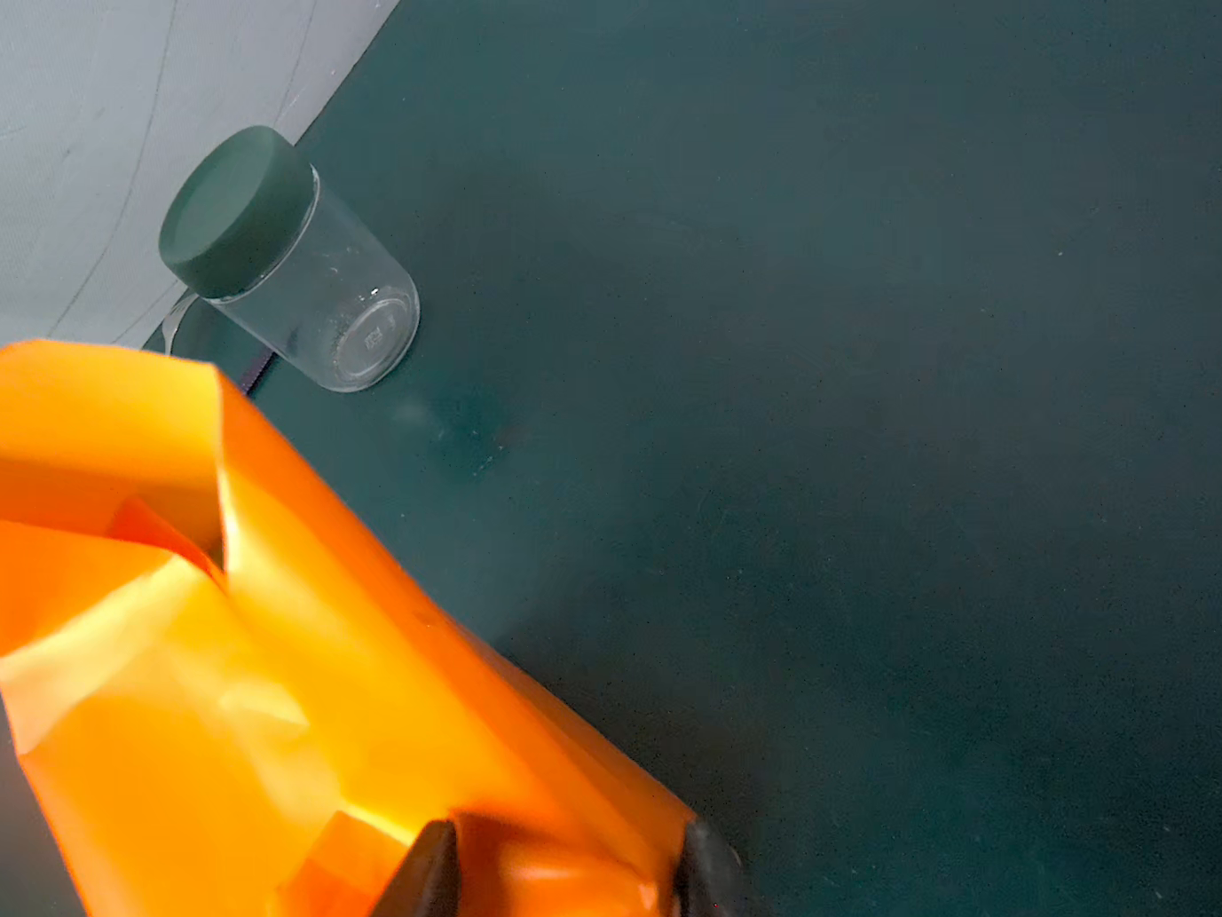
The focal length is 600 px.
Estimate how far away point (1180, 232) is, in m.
0.209
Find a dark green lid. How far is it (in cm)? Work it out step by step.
Location: (237, 214)
Edges: (175, 274), (297, 152)
Span in pixels = √((297 − 175)² + (274 − 152)²) = 173 px
True span ≈ 8.1 cm
Distance from the camera = focal length × true span / span in pixels = 600 × 8.1 / 173 = 28.1 cm
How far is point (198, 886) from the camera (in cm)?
11.6
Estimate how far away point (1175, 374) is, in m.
0.194
